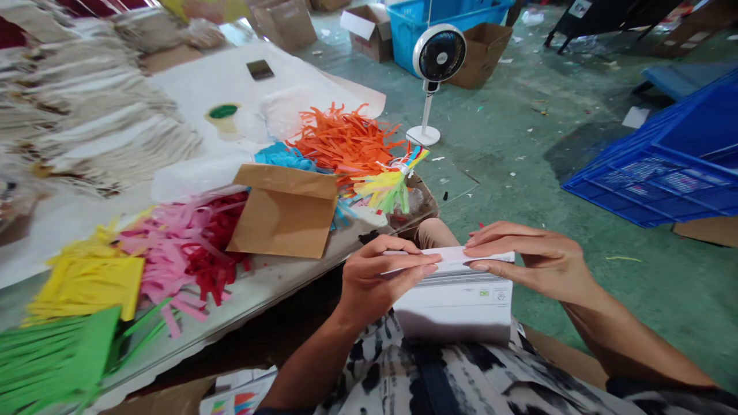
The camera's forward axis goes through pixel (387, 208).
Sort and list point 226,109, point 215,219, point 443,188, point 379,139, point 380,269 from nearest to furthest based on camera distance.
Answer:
1. point 380,269
2. point 215,219
3. point 379,139
4. point 226,109
5. point 443,188

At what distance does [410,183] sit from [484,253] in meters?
0.904

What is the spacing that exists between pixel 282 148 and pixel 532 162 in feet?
5.770

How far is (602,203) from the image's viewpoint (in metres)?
1.296

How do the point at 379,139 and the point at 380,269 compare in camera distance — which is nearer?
the point at 380,269

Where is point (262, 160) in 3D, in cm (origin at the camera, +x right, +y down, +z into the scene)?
(-31.1, -15.8, 45.0)

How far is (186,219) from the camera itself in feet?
1.113

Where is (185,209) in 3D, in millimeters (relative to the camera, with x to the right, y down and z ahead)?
(-389, 4, 347)

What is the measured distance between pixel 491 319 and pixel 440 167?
133.9cm

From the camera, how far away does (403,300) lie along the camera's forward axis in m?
0.245

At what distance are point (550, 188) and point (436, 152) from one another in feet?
3.078

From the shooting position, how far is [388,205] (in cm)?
36.6

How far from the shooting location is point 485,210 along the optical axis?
49.75 inches

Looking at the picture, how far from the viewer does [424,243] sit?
65.8 centimetres

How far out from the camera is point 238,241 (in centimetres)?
34.6

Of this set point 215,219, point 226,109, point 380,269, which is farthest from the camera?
point 226,109

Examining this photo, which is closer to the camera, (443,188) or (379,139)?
(379,139)

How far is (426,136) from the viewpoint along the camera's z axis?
150.4cm

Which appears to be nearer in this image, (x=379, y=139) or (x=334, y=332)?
(x=334, y=332)

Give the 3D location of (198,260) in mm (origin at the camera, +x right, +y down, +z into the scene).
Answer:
(-350, 128, 335)

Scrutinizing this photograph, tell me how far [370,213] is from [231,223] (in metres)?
0.271

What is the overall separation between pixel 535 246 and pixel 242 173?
44.2 cm

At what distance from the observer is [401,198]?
38.2 centimetres
